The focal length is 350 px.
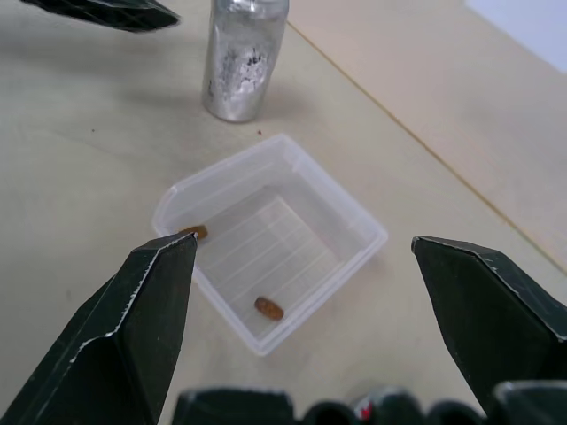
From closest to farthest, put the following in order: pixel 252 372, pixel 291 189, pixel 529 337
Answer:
pixel 529 337 < pixel 252 372 < pixel 291 189

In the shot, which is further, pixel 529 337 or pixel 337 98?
pixel 337 98

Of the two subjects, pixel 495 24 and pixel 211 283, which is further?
pixel 495 24

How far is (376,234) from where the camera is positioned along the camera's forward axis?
260 mm

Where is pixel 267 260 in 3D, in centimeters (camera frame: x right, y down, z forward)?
(-0.8, 3.4, 24.2)

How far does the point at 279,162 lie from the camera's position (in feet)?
0.963

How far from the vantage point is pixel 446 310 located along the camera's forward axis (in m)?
0.086

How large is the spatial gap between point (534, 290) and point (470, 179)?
12.94 inches

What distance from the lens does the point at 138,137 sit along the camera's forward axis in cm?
27.4

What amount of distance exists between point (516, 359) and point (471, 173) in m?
0.342

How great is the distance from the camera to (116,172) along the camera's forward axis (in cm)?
25.1

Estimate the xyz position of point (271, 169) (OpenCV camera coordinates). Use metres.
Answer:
(-0.007, -0.035, 0.289)

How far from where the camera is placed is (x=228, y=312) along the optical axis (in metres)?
0.211

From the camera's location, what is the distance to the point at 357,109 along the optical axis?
0.374 metres

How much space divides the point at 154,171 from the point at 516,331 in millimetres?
245

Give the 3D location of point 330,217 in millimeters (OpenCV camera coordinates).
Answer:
(40, 5, 278)

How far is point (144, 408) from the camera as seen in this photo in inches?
2.59

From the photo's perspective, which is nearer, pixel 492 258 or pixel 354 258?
pixel 492 258

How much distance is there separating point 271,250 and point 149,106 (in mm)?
164

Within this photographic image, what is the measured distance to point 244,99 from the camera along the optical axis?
0.940 ft

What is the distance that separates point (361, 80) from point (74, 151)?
0.313 metres

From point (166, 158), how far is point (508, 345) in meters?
0.251

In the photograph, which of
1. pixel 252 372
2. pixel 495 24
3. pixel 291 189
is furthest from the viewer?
pixel 495 24
